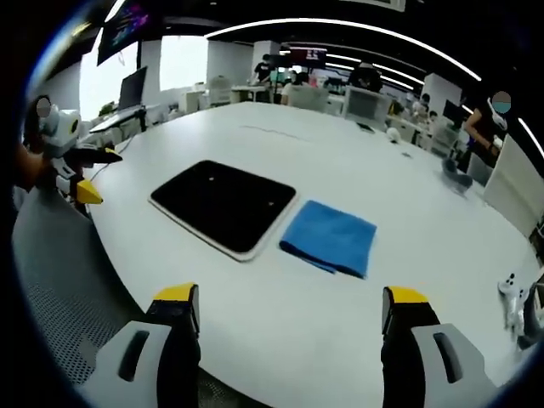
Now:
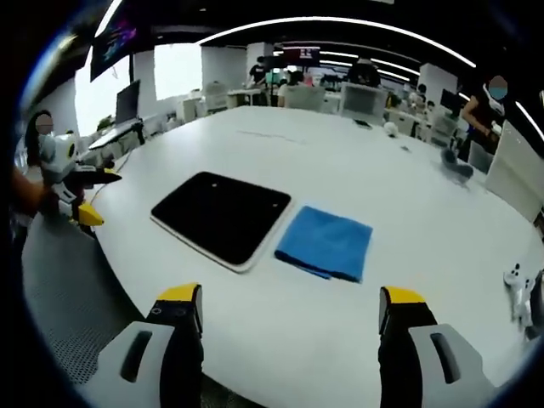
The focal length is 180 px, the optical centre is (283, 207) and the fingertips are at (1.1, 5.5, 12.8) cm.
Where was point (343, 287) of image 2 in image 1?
[347, 283]
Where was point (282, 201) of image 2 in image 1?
[287, 194]
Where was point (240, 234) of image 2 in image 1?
[243, 222]
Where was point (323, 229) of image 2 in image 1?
[328, 224]
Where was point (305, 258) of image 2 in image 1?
[310, 251]
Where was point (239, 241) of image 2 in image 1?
[242, 230]
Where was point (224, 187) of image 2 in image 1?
[228, 176]
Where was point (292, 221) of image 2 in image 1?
[297, 214]
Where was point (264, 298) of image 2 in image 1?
[268, 289]
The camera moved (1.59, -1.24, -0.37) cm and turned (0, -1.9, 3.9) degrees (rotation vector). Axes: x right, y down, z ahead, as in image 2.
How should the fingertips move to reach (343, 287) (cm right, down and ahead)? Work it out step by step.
Same point in image 1: (347, 283)
Lens distortion: significant, but it mostly cancels in the depth
Without the rotation = (347, 283) rotated by (0, 1.9, -3.9) degrees = (359, 279)
Disparity in x = 359 - 343 = 16 px
Pixels from centre = 359 - 283 = 76 px
Depth = (focal length * move right - pixels from centre * move ahead) / disparity = (180 * 1.59 - 76 * (-0.37)) / 16 = (286.2 - (-28.12)) / 16 = 314.32 / 16 = 19.6 cm
Right of the camera: about 7.4 cm
Down from the camera: about 9.9 cm
Offset = (right, down, depth) - fingertips = (7.4, 9.9, 19.6) - (1.1, 5.5, 12.8) = (6.3, 4.4, 6.8) cm
Is that point where the fingertips would close? no
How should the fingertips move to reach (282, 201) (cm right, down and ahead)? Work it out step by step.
Same point in image 1: (287, 194)
Lens distortion: small
Without the rotation = (287, 194) rotated by (0, 1.9, -3.9) degrees = (292, 194)
Disparity in x = 292 - 282 = 10 px
Pixels from centre = 292 - 283 = 9 px
Depth = (focal length * move right - pixels from centre * move ahead) / disparity = (180 * 1.59 - 9 * (-0.37)) / 10 = (286.2 - (-3.33)) / 10 = 289.53 / 10 = 29.0 cm
Right of the camera = (x - centre x) * depth / focal length = (282 - 283) * 29.0 / 180 = -0.2 cm
Down from the camera = (y - centre y) * depth / focal length = (201 - 207) * 29.0 / 180 = -1.0 cm
Offset = (right, down, depth) - fingertips = (-0.2, -1.0, 29.0) - (1.1, 5.5, 12.8) = (-1.3, -6.5, 16.2) cm
Is that point where the fingertips would close? no
